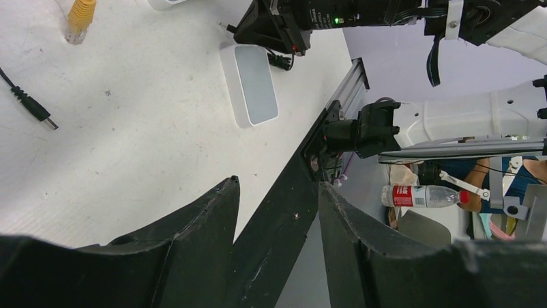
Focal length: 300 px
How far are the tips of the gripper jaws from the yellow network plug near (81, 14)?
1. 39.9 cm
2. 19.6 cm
2.
